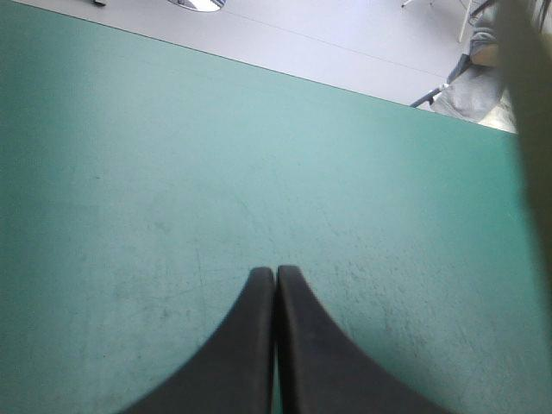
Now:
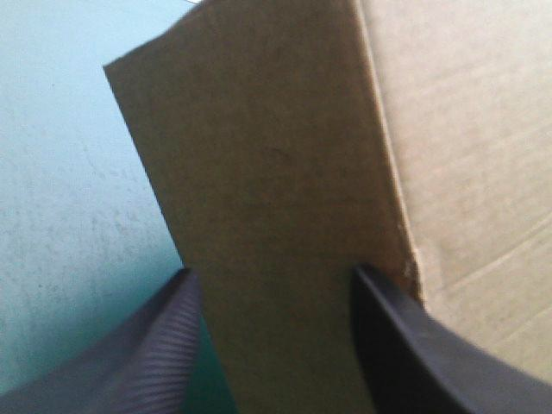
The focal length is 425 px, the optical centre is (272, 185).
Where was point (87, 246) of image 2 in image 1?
[334, 287]
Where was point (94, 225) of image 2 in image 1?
[336, 272]
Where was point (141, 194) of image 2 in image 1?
[365, 250]
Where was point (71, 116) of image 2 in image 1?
[311, 185]
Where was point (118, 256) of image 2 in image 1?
[356, 299]
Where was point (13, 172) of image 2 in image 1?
[282, 225]
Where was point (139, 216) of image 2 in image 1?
[366, 268]
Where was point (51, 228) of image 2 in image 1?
[309, 270]
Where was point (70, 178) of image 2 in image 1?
[316, 233]
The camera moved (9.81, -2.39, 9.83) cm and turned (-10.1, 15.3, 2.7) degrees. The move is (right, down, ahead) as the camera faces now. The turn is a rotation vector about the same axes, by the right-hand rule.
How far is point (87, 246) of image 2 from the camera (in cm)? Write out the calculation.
In image 1: (334, 287)
Lens distortion: small
Without the rotation = (334, 287) rotated by (10.1, -15.3, -2.7) degrees = (222, 209)
Parallax in x = 222 - 87 = 135 px
Pixels from centre = 222 - 272 = -50 px
Depth = (focal length × move right - pixels from centre × move ahead) / parallax = (425 × 9.81 - (-50) × 9.83) / 135 = (4169.25 - (-491.5)) / 135 = 4660.75 / 135 = 34.5 cm
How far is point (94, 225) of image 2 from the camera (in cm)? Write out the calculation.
In image 1: (336, 272)
Lens distortion: small
Without the rotation = (336, 272) rotated by (10.1, -15.3, -2.7) degrees = (224, 195)
Parallax in x = 224 - 94 = 130 px
Pixels from centre = 224 - 272 = -48 px
Depth = (focal length × move right - pixels from centre × move ahead) / parallax = (425 × 9.81 - (-48) × 9.83) / 130 = (4169.25 - (-471.84)) / 130 = 4641.09 / 130 = 35.7 cm
